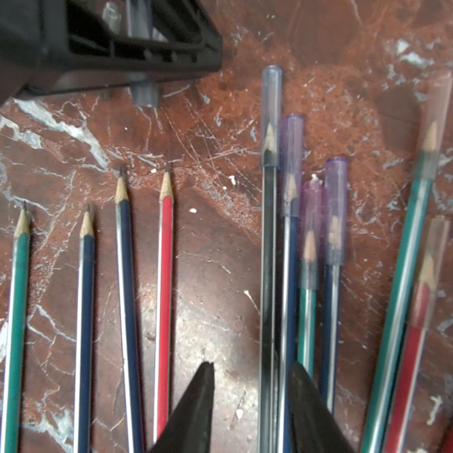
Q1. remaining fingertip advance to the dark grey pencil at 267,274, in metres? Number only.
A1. 0.037

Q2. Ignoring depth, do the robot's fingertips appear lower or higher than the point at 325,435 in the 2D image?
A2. higher

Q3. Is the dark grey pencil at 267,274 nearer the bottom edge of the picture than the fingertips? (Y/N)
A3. N

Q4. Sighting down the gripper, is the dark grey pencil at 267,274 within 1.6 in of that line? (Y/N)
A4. Y

